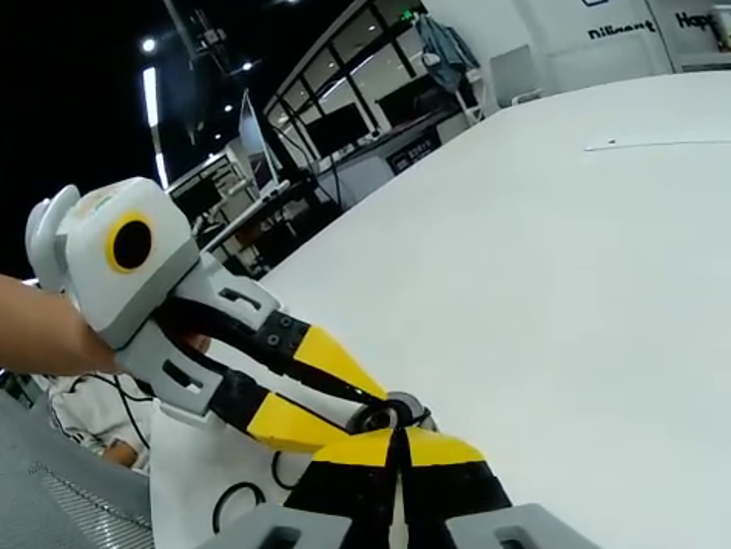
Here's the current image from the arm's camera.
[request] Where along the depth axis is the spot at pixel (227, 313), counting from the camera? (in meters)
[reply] 0.155m
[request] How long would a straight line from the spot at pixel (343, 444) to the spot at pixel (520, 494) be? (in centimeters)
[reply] 6.9cm
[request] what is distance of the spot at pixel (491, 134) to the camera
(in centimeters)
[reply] 62.7cm
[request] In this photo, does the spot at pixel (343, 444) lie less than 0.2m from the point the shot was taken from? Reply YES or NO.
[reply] YES
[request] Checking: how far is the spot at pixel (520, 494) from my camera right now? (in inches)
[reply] 3.5in
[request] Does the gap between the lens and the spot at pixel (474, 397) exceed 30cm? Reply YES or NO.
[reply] NO
